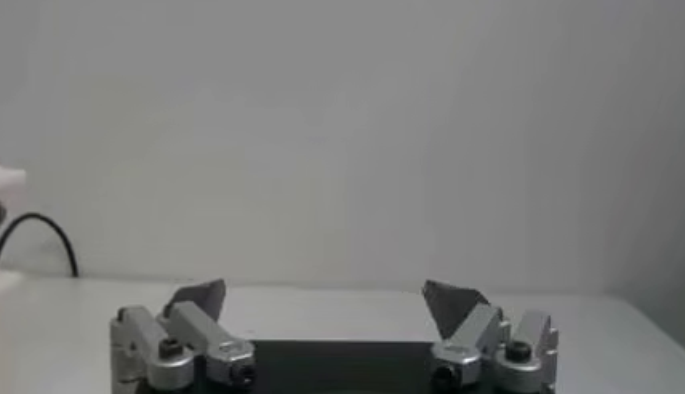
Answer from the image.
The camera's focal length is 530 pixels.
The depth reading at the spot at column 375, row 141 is 56.7 centimetres.
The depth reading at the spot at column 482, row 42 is 53.7 centimetres.
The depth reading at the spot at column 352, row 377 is 15.1 centimetres.
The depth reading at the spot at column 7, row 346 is 46.4 centimetres.
